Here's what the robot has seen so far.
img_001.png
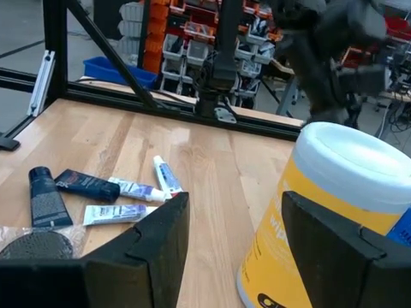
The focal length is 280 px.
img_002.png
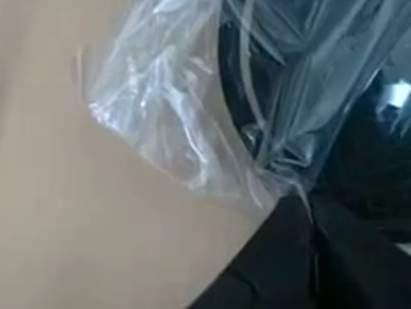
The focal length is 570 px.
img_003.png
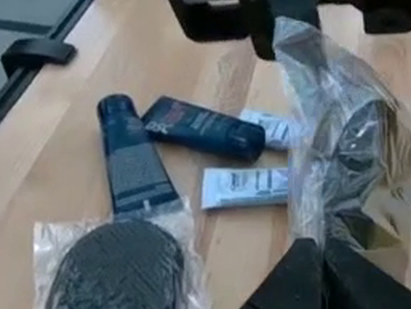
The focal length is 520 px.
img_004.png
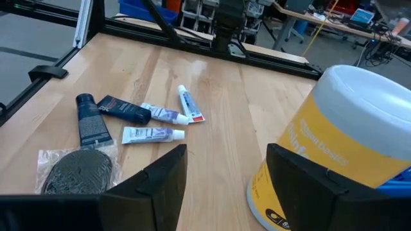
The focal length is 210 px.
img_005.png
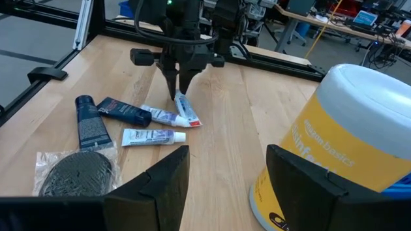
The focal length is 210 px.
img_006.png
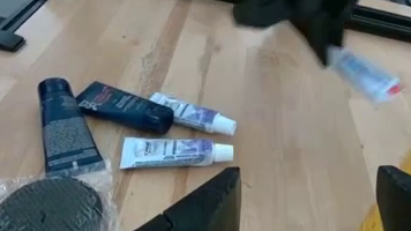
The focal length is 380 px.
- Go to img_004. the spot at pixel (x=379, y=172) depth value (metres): 0.179
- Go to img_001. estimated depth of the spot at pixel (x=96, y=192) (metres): 0.401
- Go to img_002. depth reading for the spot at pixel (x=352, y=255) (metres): 0.079
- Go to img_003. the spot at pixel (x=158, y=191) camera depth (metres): 0.355
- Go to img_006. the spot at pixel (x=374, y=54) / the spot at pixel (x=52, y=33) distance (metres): 0.467
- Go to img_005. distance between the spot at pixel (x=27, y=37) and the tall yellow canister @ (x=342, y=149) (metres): 2.659
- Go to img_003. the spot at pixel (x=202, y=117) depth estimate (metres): 0.395
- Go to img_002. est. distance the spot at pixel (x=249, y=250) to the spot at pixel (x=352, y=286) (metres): 0.015
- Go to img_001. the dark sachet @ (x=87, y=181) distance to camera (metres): 0.412
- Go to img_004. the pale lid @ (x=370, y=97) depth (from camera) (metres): 0.171
